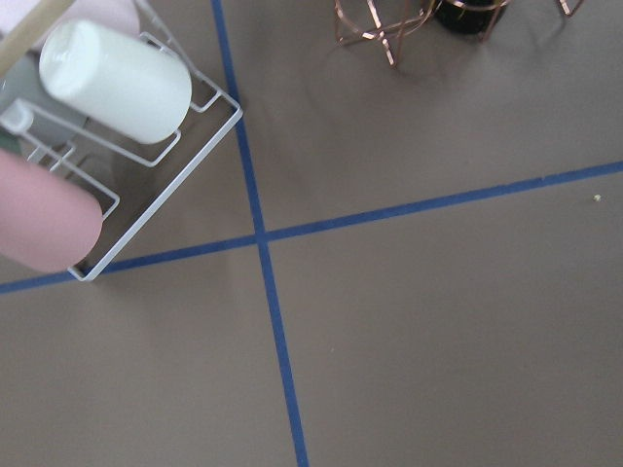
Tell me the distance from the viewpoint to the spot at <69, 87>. 282 mm
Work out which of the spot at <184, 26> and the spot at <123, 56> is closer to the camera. the spot at <123, 56>
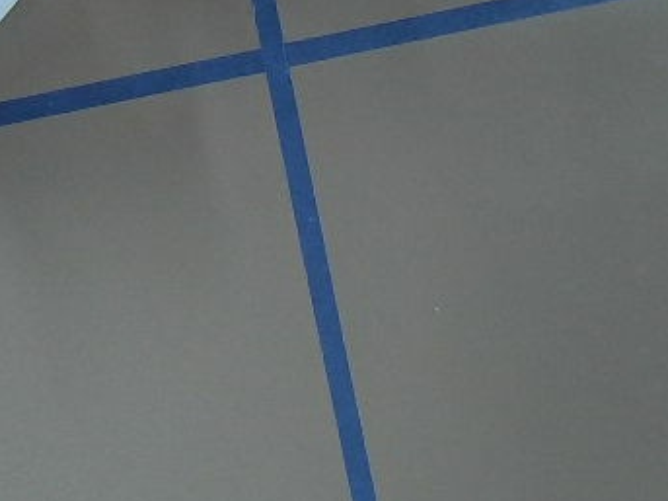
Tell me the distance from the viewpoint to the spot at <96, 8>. 373 mm
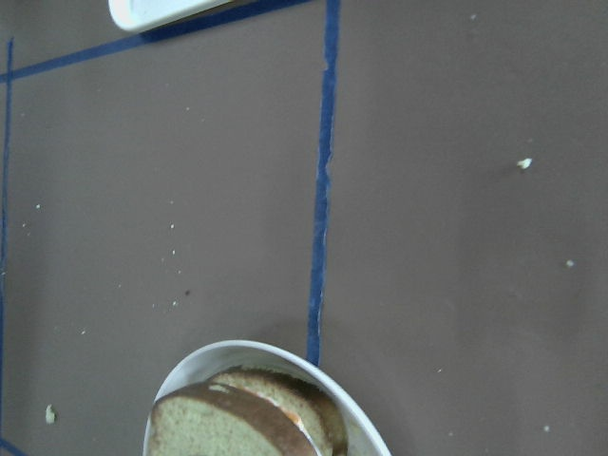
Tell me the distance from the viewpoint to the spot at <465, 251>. 222 mm
